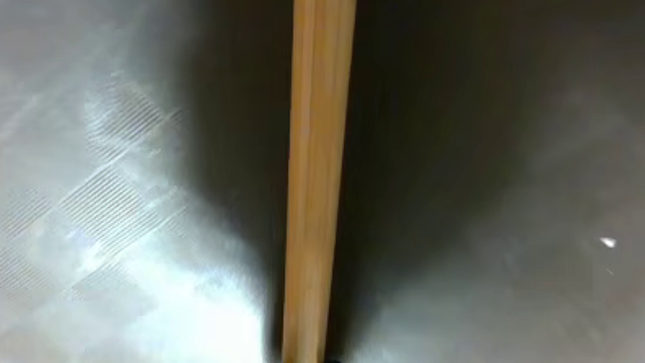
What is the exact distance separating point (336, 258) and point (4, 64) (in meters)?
0.06

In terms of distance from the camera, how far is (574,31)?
0.229 ft

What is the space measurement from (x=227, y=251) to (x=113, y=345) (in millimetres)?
34

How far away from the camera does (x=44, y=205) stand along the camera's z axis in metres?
0.08

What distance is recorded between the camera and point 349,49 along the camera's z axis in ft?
0.23

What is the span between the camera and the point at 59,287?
9.1 cm

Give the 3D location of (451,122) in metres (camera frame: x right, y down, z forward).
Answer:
(0.018, -0.008, 0.076)

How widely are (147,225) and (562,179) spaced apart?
0.211ft

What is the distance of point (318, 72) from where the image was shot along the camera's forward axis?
0.07 m

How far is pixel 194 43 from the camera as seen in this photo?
0.07 m

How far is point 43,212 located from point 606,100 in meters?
0.09

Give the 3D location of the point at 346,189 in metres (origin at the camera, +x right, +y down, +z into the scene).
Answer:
(0.003, 0.001, 0.081)

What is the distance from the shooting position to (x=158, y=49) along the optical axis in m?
0.07

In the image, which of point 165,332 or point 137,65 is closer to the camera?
point 137,65

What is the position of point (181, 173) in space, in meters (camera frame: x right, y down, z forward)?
(-0.022, -0.001, 0.080)

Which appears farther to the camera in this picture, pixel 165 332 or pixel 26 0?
pixel 165 332

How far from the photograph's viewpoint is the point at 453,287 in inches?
3.52

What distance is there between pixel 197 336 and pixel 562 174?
0.07 m

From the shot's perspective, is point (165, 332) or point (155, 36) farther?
point (165, 332)

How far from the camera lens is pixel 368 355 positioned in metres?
0.10

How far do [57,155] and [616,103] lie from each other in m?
0.08
